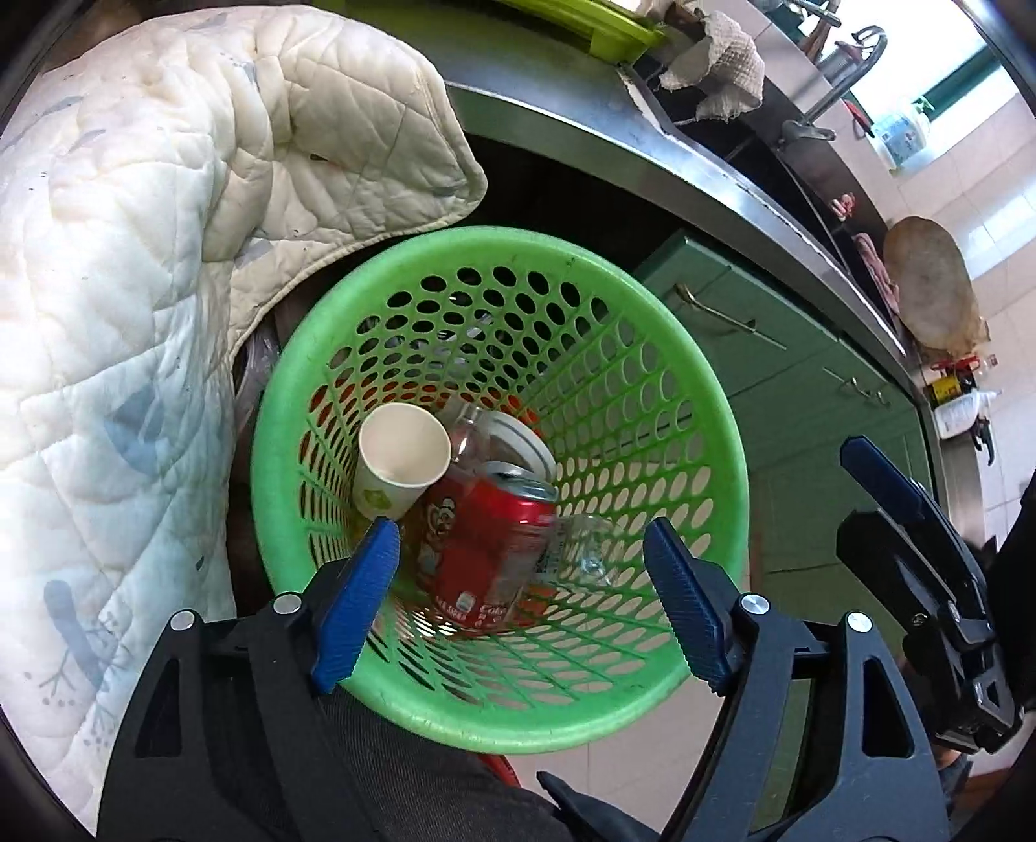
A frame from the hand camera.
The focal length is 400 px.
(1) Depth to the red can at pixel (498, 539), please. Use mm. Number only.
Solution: 247
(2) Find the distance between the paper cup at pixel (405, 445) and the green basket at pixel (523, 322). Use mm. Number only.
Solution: 122
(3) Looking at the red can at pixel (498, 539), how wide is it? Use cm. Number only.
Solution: 6.1
